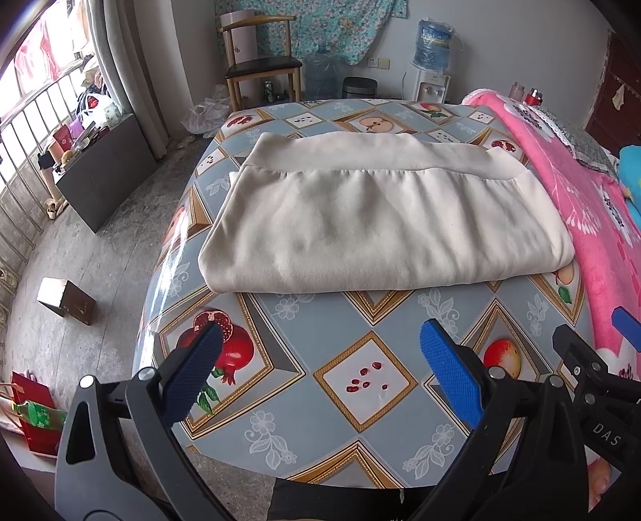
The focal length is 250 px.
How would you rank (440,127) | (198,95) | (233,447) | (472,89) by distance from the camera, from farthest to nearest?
(472,89)
(198,95)
(440,127)
(233,447)

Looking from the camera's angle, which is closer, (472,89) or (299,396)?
(299,396)

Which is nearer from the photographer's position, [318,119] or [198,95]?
[318,119]

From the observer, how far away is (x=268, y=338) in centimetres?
21.4

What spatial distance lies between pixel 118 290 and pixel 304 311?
0.990 metres

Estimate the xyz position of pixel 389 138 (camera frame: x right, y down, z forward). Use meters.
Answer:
(0.099, -0.172, 0.325)

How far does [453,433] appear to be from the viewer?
154 millimetres

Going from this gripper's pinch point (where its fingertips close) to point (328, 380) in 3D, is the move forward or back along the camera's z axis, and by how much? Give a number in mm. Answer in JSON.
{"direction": "forward", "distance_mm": 60}

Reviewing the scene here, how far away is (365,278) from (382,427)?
0.445 feet

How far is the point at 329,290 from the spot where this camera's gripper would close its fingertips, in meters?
0.097

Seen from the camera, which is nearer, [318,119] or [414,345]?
[414,345]

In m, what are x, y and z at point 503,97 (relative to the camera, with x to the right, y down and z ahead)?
(0.609, -0.528, 0.526)

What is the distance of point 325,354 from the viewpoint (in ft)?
0.672

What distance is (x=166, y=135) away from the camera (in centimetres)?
128.1

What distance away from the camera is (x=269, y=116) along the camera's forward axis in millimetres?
467

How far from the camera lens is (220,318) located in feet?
0.737

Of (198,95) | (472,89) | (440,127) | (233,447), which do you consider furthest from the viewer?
(472,89)

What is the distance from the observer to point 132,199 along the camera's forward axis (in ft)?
3.429

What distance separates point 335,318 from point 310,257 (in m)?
0.062

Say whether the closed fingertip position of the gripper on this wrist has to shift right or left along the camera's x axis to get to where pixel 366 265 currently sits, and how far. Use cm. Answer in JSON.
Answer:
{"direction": "right", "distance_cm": 4.1}

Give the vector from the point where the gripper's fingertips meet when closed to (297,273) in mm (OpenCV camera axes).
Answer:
(-22, -19, 90)

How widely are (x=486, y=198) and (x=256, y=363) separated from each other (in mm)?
334

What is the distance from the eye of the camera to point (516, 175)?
1.015 ft

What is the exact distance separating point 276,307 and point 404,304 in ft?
0.412

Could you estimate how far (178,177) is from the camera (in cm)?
111.6

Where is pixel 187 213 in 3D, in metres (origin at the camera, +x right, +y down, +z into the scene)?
(-0.193, -0.059, 0.312)

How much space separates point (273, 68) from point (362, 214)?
1209mm
